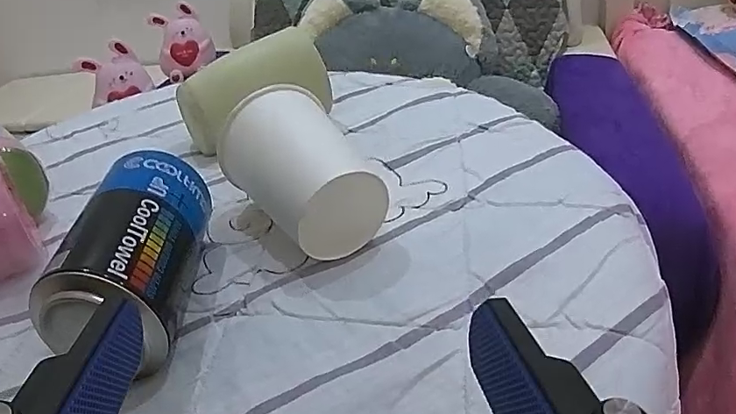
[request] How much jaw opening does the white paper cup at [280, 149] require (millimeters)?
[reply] 57mm
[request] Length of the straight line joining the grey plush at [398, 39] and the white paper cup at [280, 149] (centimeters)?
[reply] 72.1cm
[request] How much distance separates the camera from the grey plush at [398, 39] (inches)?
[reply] 37.1in
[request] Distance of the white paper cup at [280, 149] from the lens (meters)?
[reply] 0.279m
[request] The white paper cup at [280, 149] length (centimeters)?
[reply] 10.7cm
